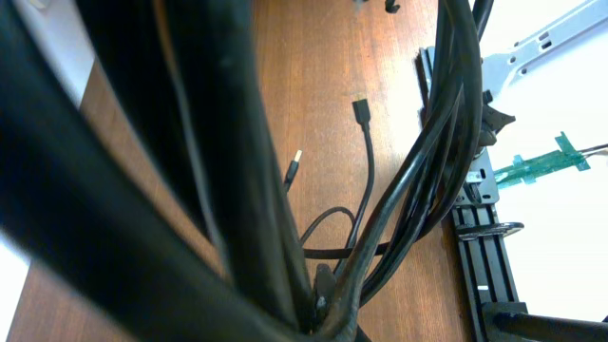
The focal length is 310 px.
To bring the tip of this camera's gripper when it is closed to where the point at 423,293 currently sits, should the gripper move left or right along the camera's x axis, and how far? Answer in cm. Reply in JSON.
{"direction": "right", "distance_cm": 16.8}

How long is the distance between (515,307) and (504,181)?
181 millimetres

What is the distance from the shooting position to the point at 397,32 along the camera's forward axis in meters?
0.614

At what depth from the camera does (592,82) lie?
499 mm

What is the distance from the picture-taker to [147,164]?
606 mm

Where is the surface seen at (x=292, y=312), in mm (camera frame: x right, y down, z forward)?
(-3, 31, 69)

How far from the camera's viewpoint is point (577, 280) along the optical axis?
1.327ft

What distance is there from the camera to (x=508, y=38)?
0.568 metres

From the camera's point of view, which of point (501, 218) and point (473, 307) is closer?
point (473, 307)

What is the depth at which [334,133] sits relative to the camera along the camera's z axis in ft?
1.814

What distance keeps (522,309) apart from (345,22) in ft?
1.924

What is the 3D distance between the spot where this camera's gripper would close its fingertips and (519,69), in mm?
341

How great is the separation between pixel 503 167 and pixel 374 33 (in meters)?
0.353

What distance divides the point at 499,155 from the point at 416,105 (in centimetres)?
15.4

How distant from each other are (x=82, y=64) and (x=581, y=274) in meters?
1.022

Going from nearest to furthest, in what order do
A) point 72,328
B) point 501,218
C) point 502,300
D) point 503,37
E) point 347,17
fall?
point 502,300, point 501,218, point 72,328, point 503,37, point 347,17

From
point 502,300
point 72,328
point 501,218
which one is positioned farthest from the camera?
point 72,328

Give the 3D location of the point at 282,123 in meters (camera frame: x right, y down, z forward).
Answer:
(-0.041, -0.091, 0.582)

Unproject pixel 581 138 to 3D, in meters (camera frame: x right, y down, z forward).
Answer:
(0.427, -0.051, 0.470)

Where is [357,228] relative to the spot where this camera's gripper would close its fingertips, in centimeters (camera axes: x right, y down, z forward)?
(8.4, 5.5, 38.7)

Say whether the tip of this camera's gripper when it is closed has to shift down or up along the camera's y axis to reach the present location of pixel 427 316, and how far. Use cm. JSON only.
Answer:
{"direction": "down", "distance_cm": 16.6}

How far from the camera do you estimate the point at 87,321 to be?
1.662 feet

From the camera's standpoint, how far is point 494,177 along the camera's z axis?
1.456ft

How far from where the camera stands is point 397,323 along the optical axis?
424 mm

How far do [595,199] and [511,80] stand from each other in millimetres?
264

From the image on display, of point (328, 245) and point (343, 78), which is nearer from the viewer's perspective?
point (328, 245)

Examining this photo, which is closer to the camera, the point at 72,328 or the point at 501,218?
the point at 501,218
